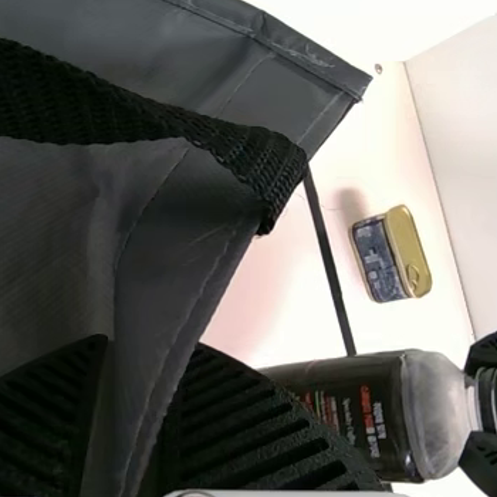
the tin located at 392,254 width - 7 cm
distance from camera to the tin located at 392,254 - 55 cm
